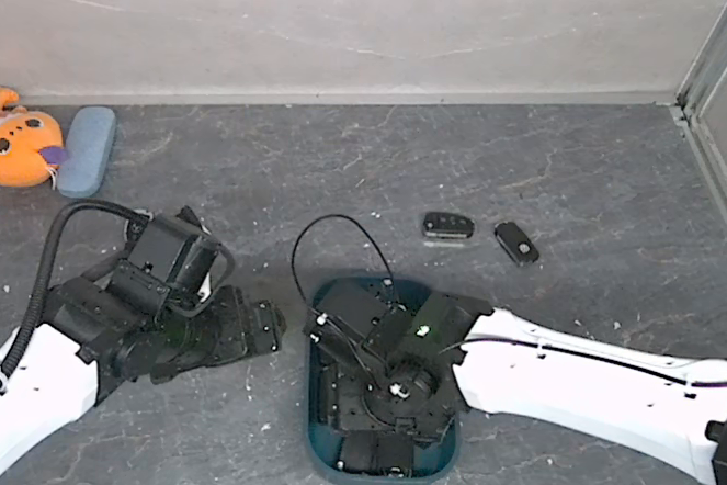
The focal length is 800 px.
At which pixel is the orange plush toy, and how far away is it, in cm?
(8, 143), 107.0 cm
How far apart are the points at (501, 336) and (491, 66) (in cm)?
72.6
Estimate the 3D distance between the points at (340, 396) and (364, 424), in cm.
3.4
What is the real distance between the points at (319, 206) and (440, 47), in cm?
31.0
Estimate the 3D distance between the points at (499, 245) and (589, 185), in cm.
18.3
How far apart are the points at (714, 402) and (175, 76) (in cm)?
91.7
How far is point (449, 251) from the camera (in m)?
1.059
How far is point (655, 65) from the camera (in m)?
1.236
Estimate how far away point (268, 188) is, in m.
1.129
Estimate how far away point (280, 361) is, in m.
0.961
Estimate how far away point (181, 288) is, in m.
0.639
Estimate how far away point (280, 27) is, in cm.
117.3
